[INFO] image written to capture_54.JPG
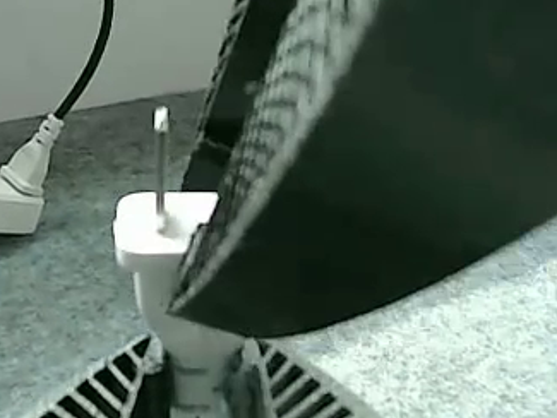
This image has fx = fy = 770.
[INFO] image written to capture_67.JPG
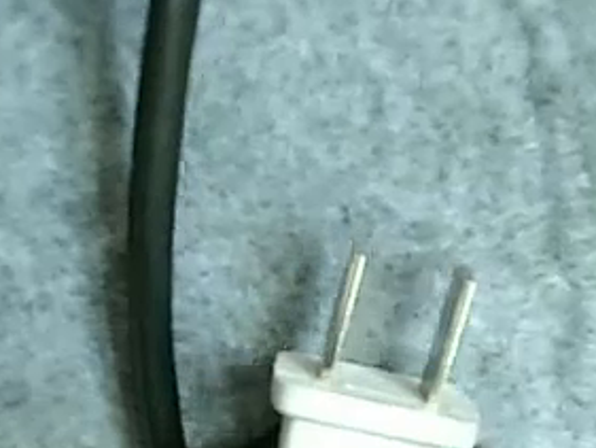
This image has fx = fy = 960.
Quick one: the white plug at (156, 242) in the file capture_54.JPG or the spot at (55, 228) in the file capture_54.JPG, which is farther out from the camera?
spot at (55, 228) in the file capture_54.JPG
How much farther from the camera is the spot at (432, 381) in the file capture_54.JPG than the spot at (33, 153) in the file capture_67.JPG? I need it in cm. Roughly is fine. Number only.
20
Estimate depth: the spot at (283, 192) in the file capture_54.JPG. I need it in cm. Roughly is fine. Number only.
6
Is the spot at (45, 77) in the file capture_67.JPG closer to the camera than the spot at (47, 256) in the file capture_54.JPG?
yes
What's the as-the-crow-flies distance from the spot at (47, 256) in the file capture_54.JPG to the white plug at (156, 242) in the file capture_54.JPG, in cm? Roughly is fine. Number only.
28
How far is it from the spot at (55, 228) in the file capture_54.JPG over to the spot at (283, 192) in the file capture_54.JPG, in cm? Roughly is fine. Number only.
35
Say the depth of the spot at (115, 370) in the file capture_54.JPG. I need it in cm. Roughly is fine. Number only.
12
